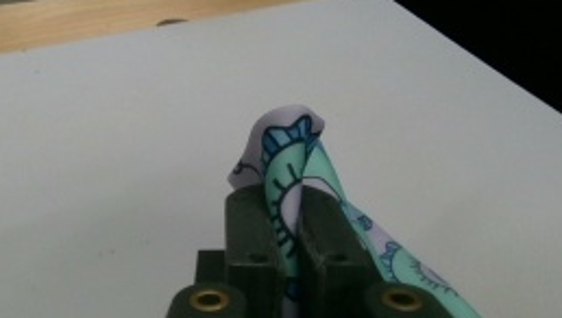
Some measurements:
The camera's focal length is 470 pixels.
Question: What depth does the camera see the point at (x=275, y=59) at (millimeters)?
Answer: 391 mm

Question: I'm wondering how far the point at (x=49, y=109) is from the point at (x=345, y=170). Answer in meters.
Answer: 0.190 m

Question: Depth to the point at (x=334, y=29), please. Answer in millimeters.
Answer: 460 mm

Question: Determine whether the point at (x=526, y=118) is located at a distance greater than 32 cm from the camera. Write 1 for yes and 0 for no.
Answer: 1

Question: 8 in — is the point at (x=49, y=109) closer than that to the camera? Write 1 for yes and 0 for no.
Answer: 0

